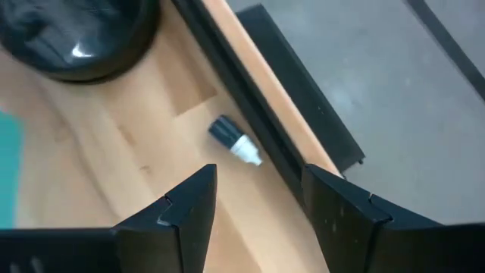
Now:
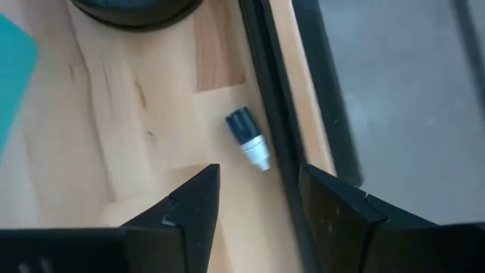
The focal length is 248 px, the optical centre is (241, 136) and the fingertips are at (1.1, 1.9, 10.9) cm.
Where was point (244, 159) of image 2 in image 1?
[237, 162]
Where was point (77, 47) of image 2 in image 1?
[56, 113]
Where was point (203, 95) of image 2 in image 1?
[183, 117]
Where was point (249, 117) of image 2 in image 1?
[229, 122]
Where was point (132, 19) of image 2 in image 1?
[99, 71]
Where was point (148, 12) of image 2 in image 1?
[110, 60]
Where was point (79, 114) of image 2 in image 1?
[75, 172]
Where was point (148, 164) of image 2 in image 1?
[152, 195]
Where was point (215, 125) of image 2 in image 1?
[202, 140]
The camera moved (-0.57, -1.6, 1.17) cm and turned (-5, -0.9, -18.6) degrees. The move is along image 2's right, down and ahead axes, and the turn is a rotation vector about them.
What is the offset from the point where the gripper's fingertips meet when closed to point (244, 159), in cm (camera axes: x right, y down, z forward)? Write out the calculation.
Same point in image 1: (237, 162)
Lens distortion: small
Without the rotation = (237, 162) rotated by (5, 0.9, 18.6) degrees = (236, 139)
Parallax in y = 139 - 159 = -20 px
Pixels from centre = 139 - 136 = 3 px
Depth = (focal length · move down - pixels from centre · move ahead) / parallax = (248 · (-1.6) - 3 · 1.17) / (-20) = (-396.8 - 3.51) / (-20) = -400.31 / (-20) = 20.0 cm
Right of the camera = (x - centre x) · depth / focal length = (244 - 241) · 20.0 / 248 = 0.2 cm
Down from the camera = (y - centre y) · depth / focal length = (159 - 136) · 20.0 / 248 = 1.9 cm
From the fingertips = (right, down, depth) - fingertips = (0.2, 1.9, 20.0) - (1.1, 1.9, 10.9) = (-0.9, 0.0, 9.1) cm
Between the fingers? no
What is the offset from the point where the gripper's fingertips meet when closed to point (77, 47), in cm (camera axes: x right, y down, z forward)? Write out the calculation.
Same point in image 1: (56, 113)
Lens distortion: small
Without the rotation = (56, 113) rotated by (5, 0.9, 18.6) degrees = (78, 33)
Parallax in y = 33 - 47 = -14 px
Pixels from centre = 33 - 136 = -103 px
Depth = (focal length · move down - pixels from centre · move ahead) / parallax = (248 · (-1.6) - (-103) · 1.17) / (-14) = (-396.8 - (-120.51)) / (-14) = -276.29 / (-14) = 19.7 cm
Right of the camera ≈ -13.2 cm
Down from the camera ≈ -7.2 cm
From the fingertips = (right, down, depth) - fingertips = (-13.2, -7.2, 19.7) - (1.1, 1.9, 10.9) = (-14.3, -9.1, 8.8) cm
Between the fingers? no
